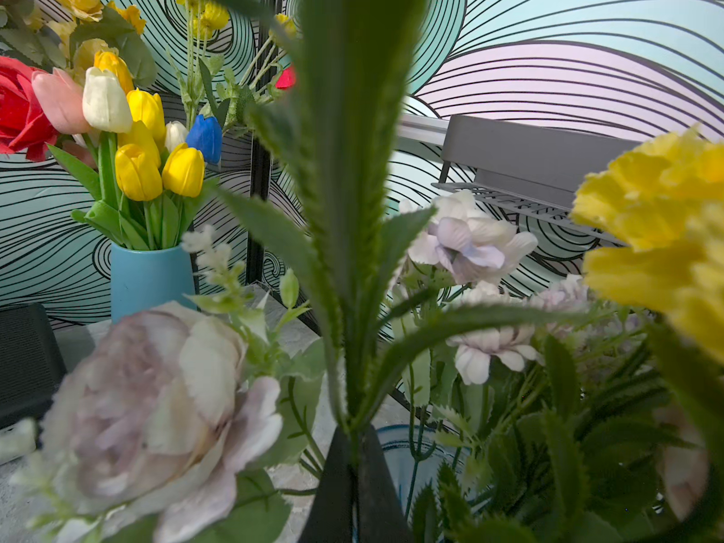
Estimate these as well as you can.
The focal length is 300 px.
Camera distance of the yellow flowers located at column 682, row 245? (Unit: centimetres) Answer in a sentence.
It's about 6.9 cm away.

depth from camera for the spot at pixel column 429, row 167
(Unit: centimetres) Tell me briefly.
46.0 cm or so.

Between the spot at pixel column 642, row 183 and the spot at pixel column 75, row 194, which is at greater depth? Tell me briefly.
The spot at pixel column 75, row 194, I'd say.

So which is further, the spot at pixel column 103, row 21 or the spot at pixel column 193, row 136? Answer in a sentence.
It would be the spot at pixel column 103, row 21.

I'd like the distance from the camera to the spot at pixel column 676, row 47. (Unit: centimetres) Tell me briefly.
28.9 cm.

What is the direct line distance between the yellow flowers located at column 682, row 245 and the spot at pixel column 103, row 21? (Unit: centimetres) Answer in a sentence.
I get 55.4 cm.

